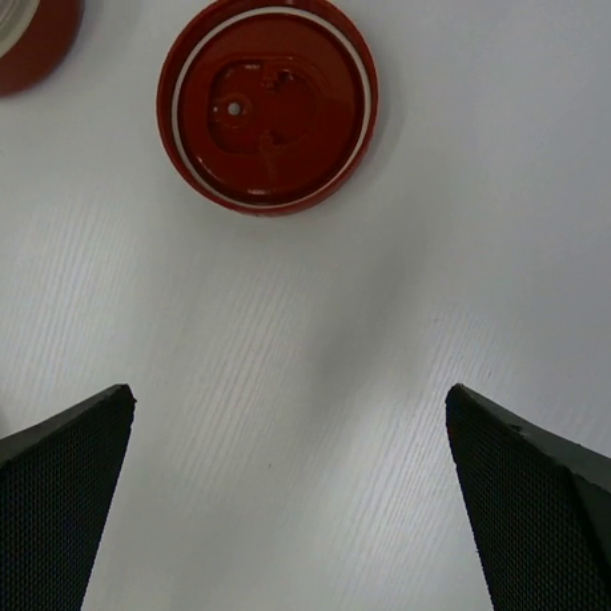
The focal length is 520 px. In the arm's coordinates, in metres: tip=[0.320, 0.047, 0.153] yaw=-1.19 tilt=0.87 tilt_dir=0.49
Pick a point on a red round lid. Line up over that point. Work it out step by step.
Red round lid: at (266, 99)
Where the gripper would land: (320, 358)
Error right in the image: about -0.029 m
Error up in the image: about 0.141 m
Image right, in the arm's axes = (cos(yaw), sin(yaw)) = (cos(-1.19), sin(-1.19)) = (0.372, -0.928)
Image up, in the arm's axes = (-sin(yaw), cos(yaw)) = (0.928, 0.372)
Move = error right * image right + error up * image up = -0.029 * (0.372, -0.928) + 0.141 * (0.928, 0.372) = (0.120, 0.079) m
New position = tip + move = (0.320, 0.047) + (0.120, 0.079) = (0.440, 0.126) m
Length of the move = sqrt(0.120^2 + 0.079^2) = 0.144 m
Lined up already (within 0.02 m)? 0.144 >= 0.02, so no
